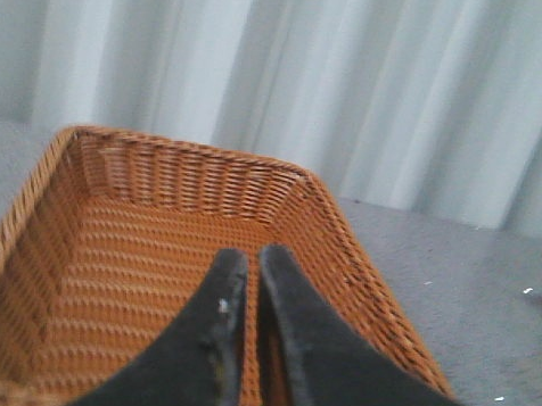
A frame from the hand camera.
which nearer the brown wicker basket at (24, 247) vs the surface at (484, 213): The brown wicker basket at (24, 247)
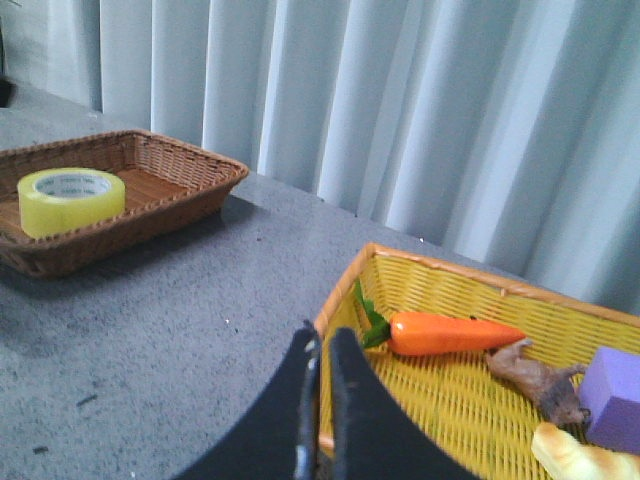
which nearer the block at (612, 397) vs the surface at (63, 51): The block at (612, 397)
